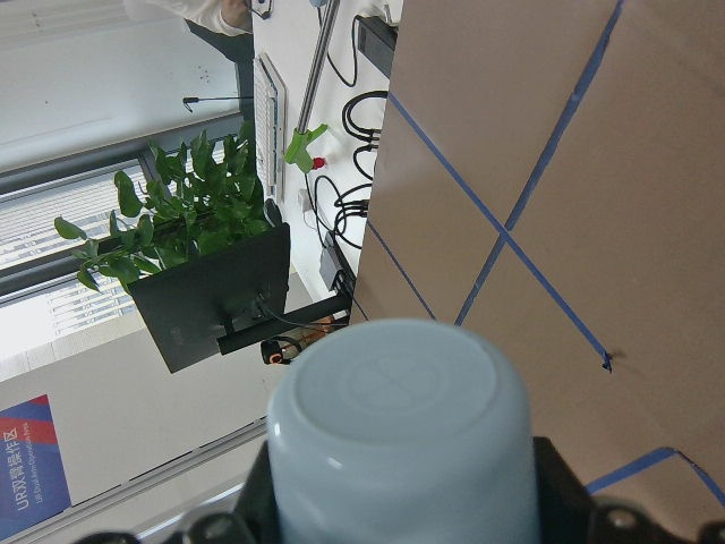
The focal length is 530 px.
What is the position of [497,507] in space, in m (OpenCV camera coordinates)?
(0.025, 0.044, 0.100)

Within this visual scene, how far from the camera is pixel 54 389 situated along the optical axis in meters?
2.444

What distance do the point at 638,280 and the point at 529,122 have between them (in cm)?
15.9

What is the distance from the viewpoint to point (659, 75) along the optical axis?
0.337m

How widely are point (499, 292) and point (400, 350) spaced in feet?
1.584

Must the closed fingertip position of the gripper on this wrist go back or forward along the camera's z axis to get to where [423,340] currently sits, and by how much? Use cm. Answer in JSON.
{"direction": "back", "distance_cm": 3.5}

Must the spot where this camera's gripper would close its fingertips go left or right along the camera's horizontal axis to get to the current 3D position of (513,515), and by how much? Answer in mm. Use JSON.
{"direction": "right", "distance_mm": 18}

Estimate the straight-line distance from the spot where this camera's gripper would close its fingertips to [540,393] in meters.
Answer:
0.467

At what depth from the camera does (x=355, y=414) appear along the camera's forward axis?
105 mm

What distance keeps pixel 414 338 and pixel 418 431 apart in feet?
0.100

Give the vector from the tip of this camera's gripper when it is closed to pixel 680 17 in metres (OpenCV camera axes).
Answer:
(0.177, -0.210, 0.152)

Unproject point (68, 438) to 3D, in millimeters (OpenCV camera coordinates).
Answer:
(-1310, 734, 2323)

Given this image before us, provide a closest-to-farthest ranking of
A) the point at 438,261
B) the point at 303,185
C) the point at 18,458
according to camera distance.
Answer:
the point at 438,261, the point at 303,185, the point at 18,458

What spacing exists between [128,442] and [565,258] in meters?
2.359

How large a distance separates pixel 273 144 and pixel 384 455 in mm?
1309

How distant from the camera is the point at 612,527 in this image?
0.341 feet

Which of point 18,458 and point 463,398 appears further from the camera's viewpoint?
point 18,458

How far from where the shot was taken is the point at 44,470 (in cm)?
223.9

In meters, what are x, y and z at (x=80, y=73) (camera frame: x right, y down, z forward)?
(-1.775, -1.245, 3.284)

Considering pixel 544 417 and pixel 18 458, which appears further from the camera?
pixel 18 458

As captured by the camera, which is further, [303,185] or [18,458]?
[18,458]

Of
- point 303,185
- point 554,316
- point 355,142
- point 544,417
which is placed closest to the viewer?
point 554,316

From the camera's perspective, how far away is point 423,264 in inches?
28.46

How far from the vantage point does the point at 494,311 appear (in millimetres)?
604

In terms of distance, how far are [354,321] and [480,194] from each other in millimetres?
582

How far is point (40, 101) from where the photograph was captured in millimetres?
3286

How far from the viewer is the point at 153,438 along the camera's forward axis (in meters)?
2.353
